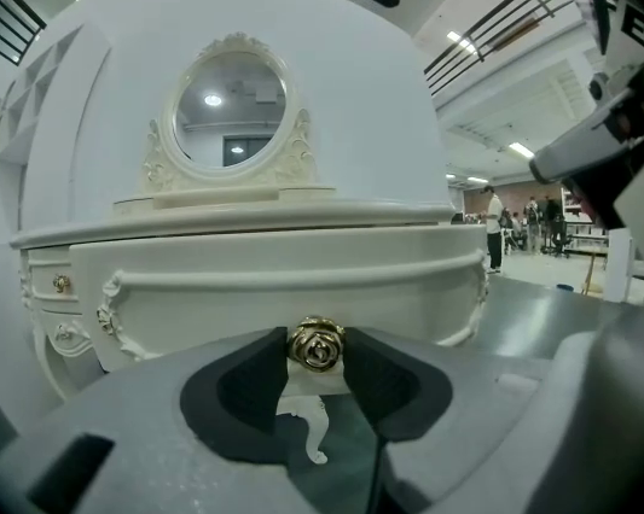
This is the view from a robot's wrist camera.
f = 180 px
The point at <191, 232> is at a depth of 20.4 centimeters.
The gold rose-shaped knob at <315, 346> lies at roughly 11.0 centimeters from the camera.
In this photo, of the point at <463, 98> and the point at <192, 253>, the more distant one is the point at <463, 98>.
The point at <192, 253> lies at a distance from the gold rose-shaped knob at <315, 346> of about 10.8 centimeters.
